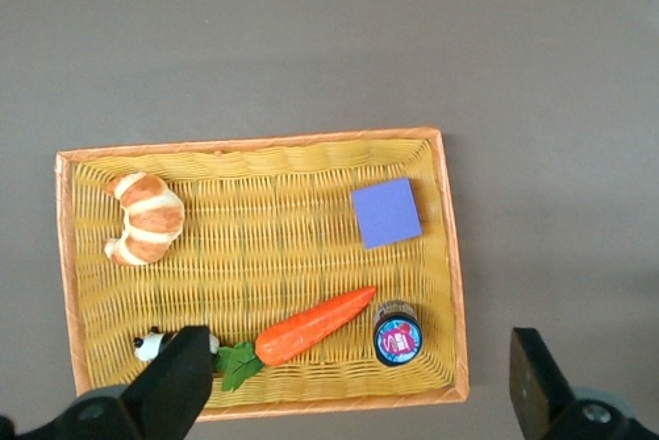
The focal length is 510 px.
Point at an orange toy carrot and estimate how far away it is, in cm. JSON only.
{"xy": [280, 343], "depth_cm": 53.8}
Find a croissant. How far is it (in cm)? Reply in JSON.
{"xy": [153, 208], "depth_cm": 52.6}
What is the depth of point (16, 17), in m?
0.58
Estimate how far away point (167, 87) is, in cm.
58.3
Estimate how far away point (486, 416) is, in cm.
58.2
